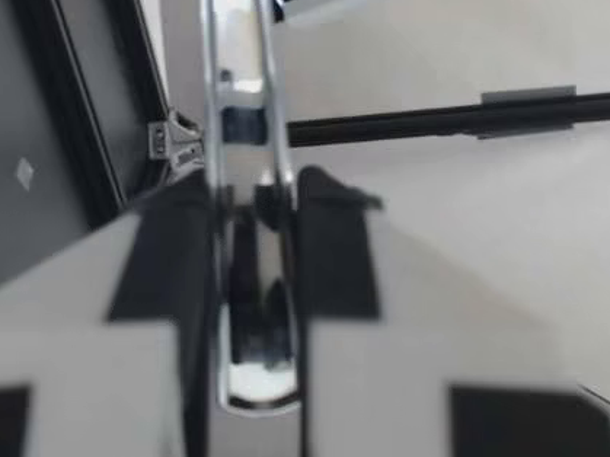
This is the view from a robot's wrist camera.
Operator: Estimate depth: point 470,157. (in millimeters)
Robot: About 926 millimeters.
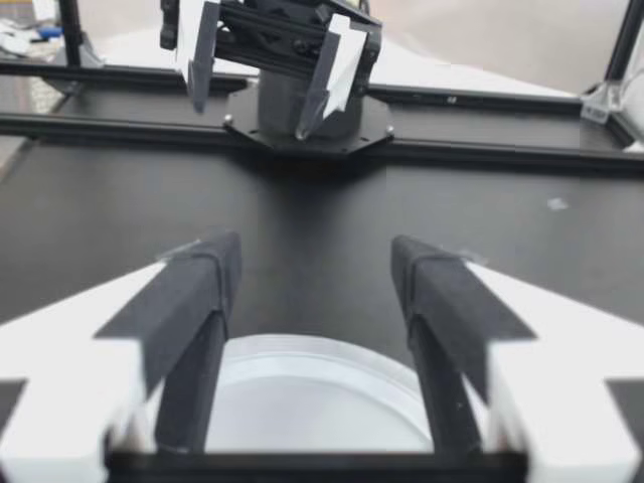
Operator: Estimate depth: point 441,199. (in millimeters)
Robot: About 693 millimeters.
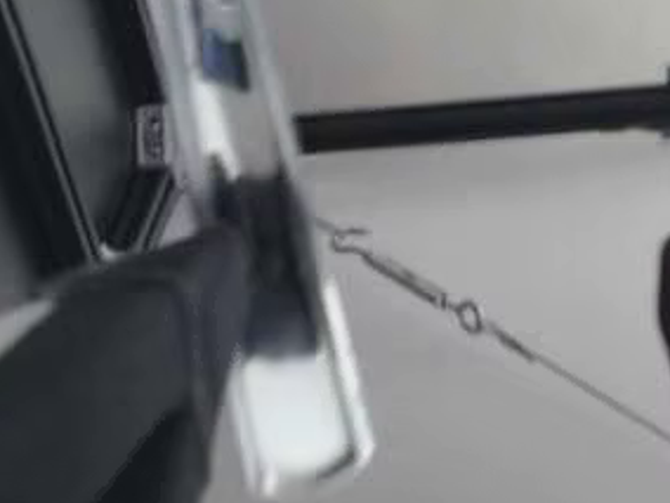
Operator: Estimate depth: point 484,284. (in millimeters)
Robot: About 941 millimeters.
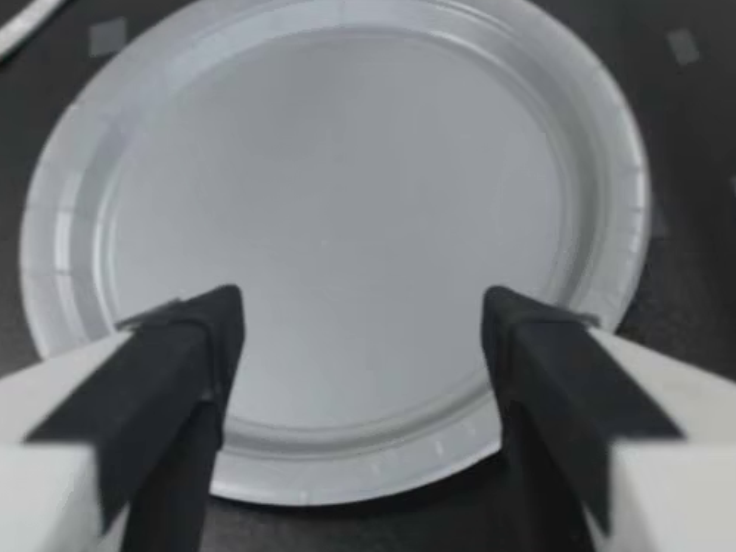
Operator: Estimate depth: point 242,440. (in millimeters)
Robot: About 345 millimeters.
